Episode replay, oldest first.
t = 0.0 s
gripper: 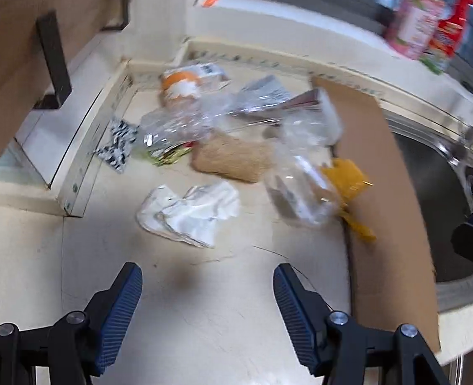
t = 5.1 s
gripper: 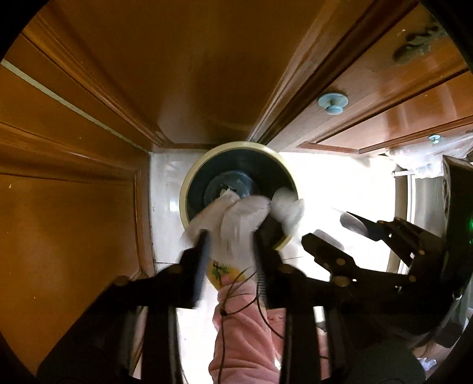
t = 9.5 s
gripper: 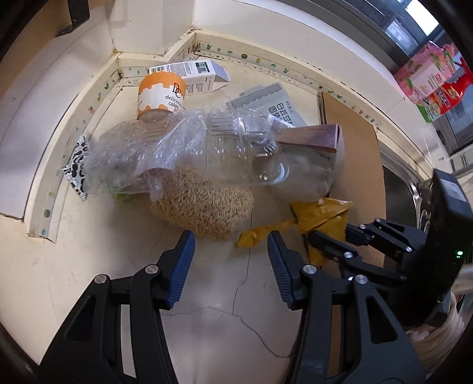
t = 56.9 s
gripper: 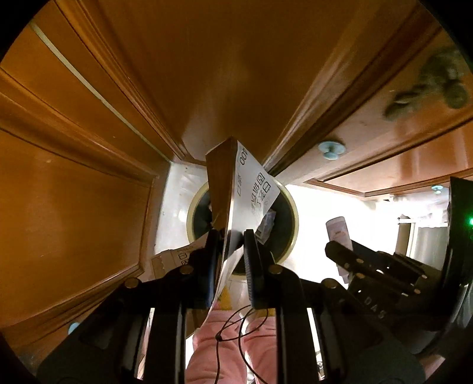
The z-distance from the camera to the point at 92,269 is 223 mm.
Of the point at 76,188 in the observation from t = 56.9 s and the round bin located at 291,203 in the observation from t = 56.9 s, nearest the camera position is the point at 76,188 in the observation from t = 56.9 s.
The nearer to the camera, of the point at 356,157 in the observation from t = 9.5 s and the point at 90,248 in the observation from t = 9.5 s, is the point at 90,248 in the observation from t = 9.5 s.
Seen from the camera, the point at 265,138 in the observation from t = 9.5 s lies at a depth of 155 mm.
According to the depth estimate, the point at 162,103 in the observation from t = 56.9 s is 224 mm from the camera.
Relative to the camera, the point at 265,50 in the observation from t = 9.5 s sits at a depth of 250 mm.
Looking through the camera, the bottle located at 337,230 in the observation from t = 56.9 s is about 161 mm away.
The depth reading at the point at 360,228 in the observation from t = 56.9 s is 599 mm.
